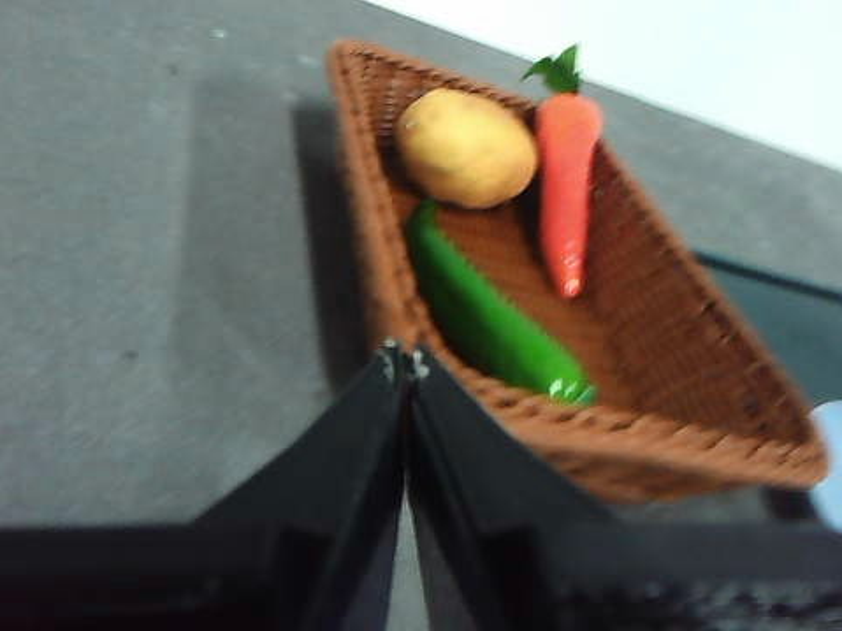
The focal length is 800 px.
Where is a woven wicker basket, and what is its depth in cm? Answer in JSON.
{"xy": [698, 412], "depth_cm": 36.0}
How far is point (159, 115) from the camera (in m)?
0.439
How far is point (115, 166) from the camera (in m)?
0.383
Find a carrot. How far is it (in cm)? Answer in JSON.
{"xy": [570, 120], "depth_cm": 48.5}
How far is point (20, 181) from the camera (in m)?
0.344
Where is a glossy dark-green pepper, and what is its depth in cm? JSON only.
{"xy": [487, 331], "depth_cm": 33.5}
